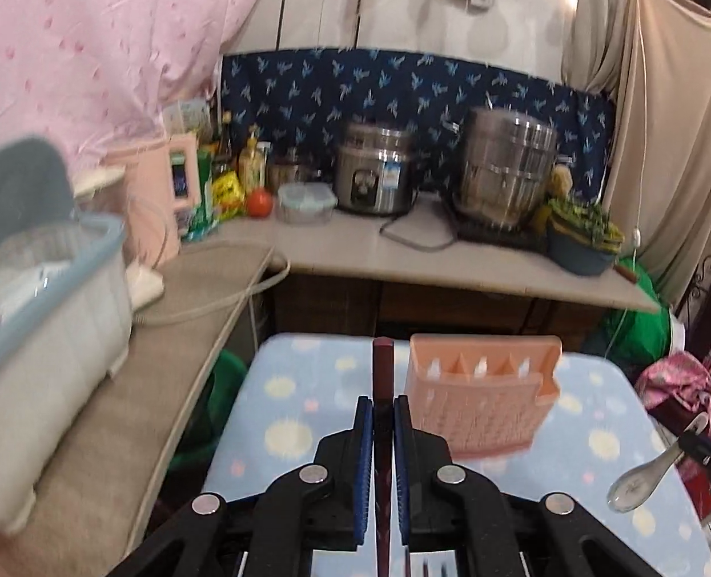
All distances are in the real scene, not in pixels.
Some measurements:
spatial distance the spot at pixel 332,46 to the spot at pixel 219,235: 816 mm
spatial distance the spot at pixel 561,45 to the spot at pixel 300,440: 1558 mm
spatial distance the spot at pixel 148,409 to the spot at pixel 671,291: 1739 mm
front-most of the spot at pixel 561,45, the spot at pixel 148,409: the spot at pixel 148,409
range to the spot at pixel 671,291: 1046 mm
